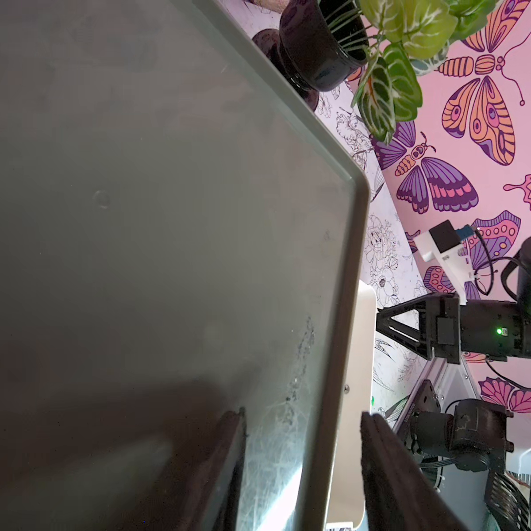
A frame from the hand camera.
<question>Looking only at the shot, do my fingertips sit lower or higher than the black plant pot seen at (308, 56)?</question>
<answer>lower</answer>
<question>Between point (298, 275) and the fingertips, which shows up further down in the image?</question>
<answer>the fingertips</answer>
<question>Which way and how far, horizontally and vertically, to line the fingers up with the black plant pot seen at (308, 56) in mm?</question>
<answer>right: 3, up: 125</answer>
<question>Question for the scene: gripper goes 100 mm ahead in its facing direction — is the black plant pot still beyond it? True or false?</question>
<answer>true</answer>
